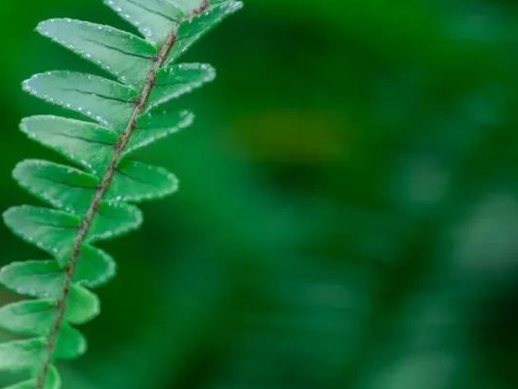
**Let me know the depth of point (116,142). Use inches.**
11.2 inches.

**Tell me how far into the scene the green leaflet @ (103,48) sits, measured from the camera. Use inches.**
11.3 inches.

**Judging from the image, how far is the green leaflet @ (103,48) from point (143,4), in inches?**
0.6 inches.

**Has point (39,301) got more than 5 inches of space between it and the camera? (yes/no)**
Yes.

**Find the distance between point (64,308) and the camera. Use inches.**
11.3 inches.

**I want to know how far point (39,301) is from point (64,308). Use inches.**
0.2 inches.

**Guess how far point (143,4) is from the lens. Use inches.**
11.7 inches.

